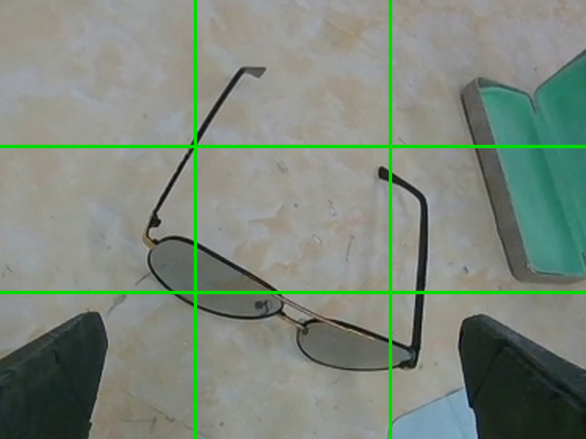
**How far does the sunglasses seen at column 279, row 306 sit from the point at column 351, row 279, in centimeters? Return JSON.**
{"value_cm": 9.4}

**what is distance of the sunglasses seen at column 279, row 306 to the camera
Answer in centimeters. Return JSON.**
{"value_cm": 26.1}

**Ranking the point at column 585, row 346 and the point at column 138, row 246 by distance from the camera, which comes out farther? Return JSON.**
{"value": "point at column 585, row 346"}

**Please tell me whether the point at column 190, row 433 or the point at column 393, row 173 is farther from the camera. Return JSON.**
{"value": "point at column 393, row 173"}

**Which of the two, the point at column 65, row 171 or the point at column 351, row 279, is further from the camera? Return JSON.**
{"value": "point at column 351, row 279"}

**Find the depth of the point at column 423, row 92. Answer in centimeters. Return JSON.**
{"value_cm": 45.6}

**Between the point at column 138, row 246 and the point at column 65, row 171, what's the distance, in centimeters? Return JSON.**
{"value_cm": 5.0}

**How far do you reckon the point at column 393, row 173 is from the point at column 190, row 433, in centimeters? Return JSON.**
{"value_cm": 21.5}

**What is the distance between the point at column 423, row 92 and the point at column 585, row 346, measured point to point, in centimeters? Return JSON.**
{"value_cm": 21.2}

